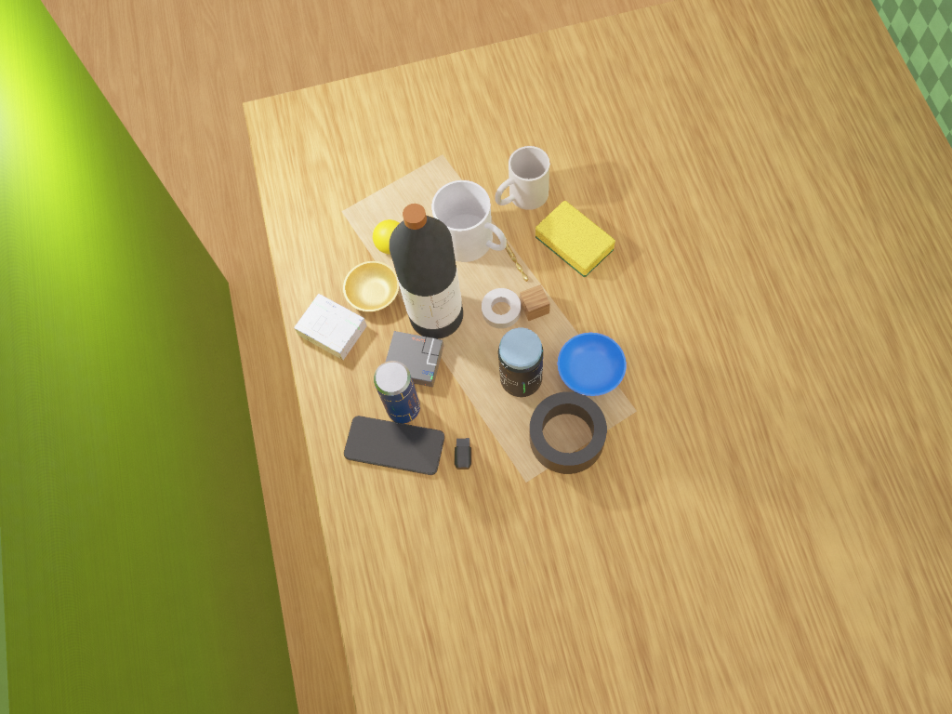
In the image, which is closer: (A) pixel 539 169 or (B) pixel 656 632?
(B) pixel 656 632

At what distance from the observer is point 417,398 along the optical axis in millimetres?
1391

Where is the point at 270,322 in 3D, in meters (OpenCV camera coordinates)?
(-0.489, -0.083, 2.189)

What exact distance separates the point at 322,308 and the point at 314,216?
19.3 cm

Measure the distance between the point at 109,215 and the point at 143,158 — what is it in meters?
0.33

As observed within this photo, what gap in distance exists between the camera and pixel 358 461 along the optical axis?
4.573ft

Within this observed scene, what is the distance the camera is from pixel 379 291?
4.923ft

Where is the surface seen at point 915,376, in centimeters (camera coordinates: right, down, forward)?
(66.9, 3.0, 140.2)

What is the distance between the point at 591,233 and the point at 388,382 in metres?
0.43

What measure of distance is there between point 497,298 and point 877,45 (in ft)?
2.75

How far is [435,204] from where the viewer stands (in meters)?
1.46

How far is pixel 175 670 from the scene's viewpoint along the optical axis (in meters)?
1.23

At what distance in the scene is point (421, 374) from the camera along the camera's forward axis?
1.42m

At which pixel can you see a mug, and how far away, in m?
[466,213], 1.545 m

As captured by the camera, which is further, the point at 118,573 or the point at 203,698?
the point at 203,698

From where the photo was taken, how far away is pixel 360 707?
4.150 ft

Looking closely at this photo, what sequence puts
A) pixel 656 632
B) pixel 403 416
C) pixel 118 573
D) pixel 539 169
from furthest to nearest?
pixel 539 169, pixel 403 416, pixel 656 632, pixel 118 573

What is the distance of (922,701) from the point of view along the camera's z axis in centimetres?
123.0
